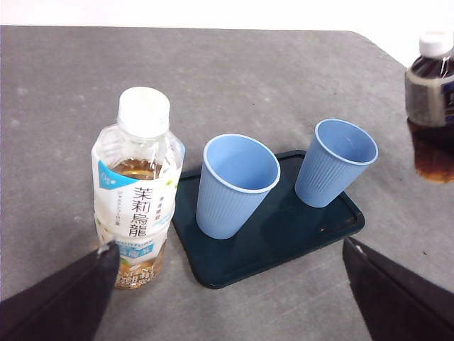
> If you numbered the label at (434, 90) and the white cap at (144, 106) from right to left, which would get number 1: the white cap at (144, 106) or the label at (434, 90)?
[1] the white cap
[2] the label
2
> If image x increased to the left instead, would the x of the white cap at (144, 106) minus the x of the label at (434, 90) be negative or positive?
[1] positive
[2] negative
1
> In an image editor, if I drag the bottle at (137, 155) horizontally until it overlaps the gripper, which direction, right or left, do I drag?
[1] left
[2] right
2
> If a tag for the gripper must sit beside it facing away from the bottle at (137, 155), should it go on the gripper's right or left side?
[1] left
[2] right
2
